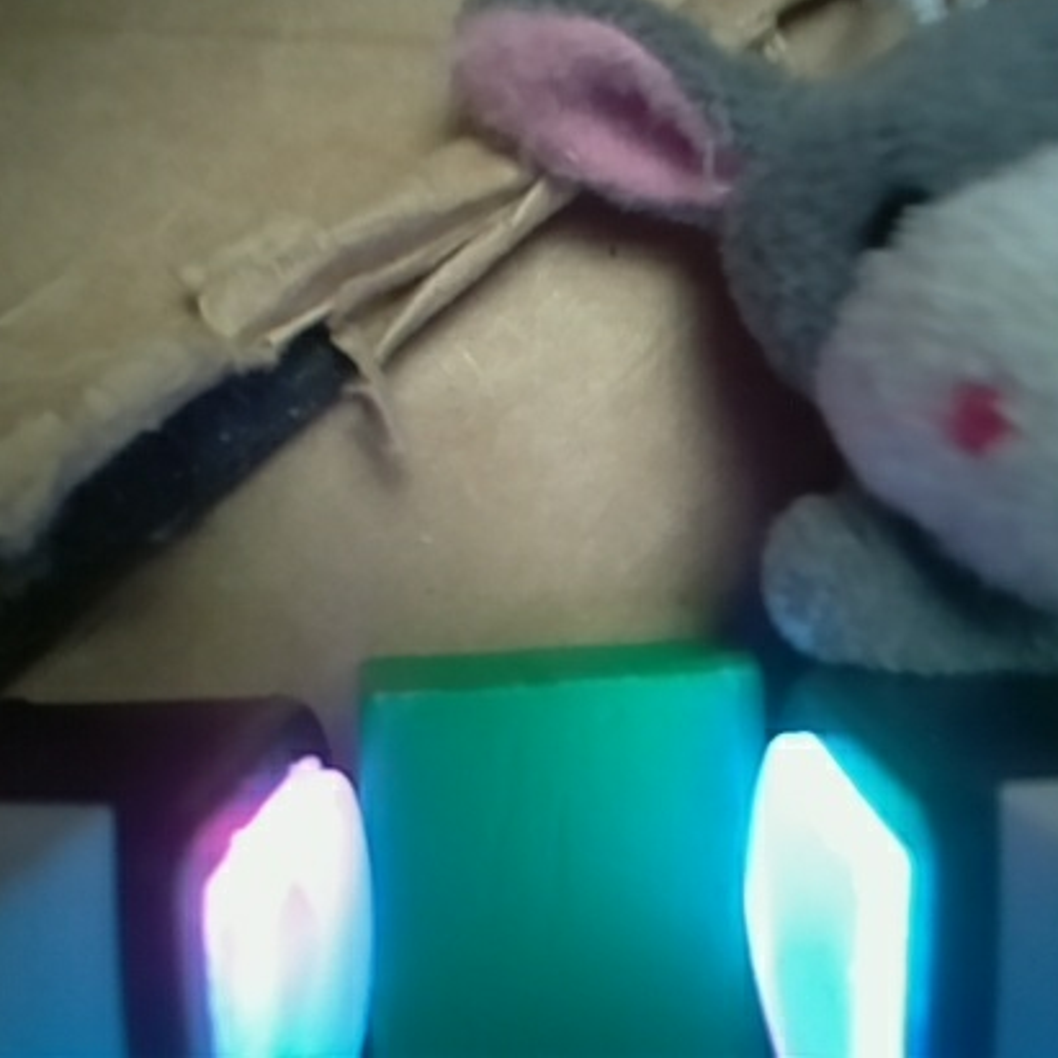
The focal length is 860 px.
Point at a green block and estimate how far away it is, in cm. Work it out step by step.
Position in the image: (554, 794)
Edge pixels: (372, 853), (743, 850)
Span in pixels = √((743 - 372)² + (853 - 850)²) = 371 px
Physical span ≈ 2.9 cm
Depth = focal length · physical span / span in pixels = 860 · 2.9 / 371 = 6.7 cm
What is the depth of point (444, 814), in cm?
6.6
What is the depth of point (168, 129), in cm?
7.0
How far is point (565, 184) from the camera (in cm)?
6.8
